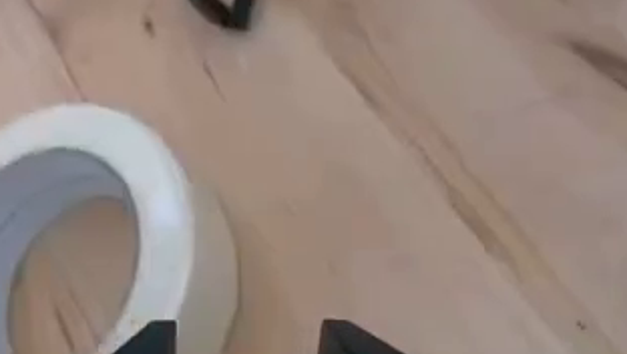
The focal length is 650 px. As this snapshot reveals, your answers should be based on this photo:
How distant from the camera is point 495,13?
0.229 meters

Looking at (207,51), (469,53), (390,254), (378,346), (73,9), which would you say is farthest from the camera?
(73,9)

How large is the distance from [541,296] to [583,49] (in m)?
0.078

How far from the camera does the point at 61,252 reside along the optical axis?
23.5 centimetres

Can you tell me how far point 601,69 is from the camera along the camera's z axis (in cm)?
21.2

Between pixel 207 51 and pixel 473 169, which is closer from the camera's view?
pixel 473 169

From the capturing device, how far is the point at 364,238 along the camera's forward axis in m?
0.207

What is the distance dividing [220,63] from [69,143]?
7.0 cm

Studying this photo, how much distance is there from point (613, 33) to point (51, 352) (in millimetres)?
209

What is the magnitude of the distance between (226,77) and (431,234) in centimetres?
9.8

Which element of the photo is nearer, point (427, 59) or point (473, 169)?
point (473, 169)

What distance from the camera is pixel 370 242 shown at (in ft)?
0.677

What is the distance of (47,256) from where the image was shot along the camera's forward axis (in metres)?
0.236

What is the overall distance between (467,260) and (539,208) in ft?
0.081

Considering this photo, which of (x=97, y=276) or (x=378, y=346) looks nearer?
(x=378, y=346)

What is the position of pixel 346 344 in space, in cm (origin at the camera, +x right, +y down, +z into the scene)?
(0.5, 2.5, 9.7)

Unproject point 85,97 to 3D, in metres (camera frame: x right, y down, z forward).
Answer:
(-0.095, -0.033, 0.264)

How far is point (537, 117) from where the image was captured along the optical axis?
21.0cm

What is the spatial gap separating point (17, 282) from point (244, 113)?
109 mm

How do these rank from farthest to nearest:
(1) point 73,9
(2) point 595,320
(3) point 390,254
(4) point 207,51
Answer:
(1) point 73,9
(4) point 207,51
(3) point 390,254
(2) point 595,320

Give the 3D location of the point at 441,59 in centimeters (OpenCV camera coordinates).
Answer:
(4.0, -3.8, 22.7)

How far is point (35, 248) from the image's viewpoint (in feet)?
0.785

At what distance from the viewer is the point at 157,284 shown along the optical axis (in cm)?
17.8
